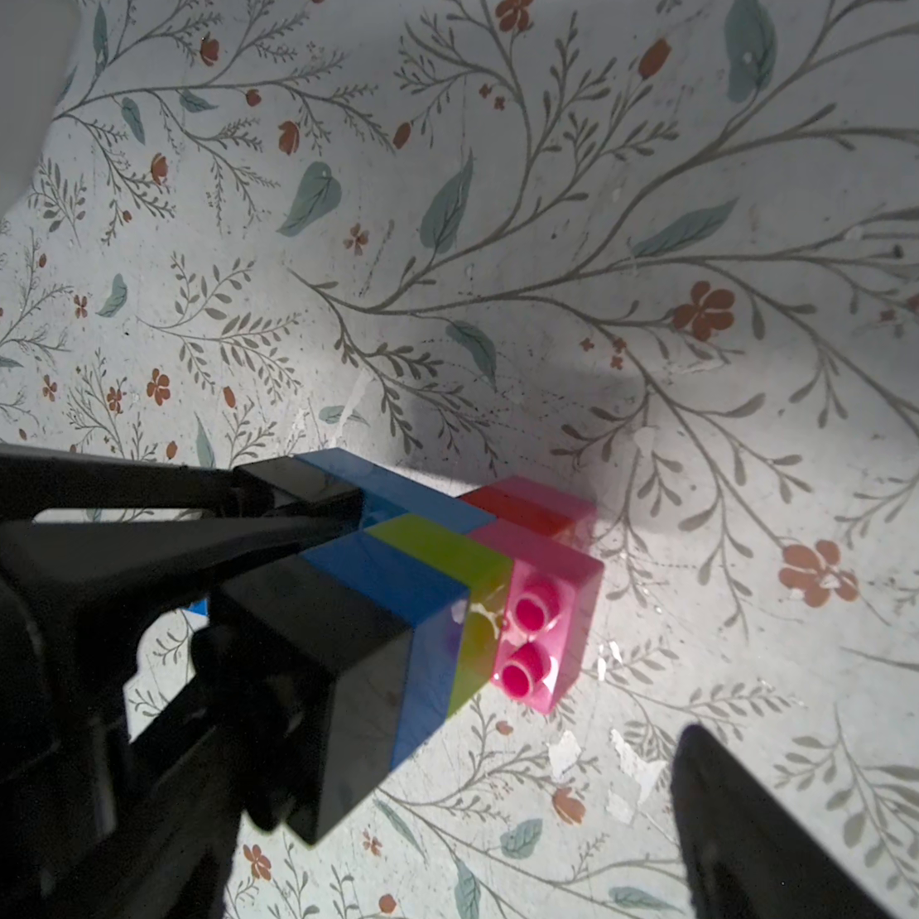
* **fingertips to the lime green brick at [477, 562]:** 36mm
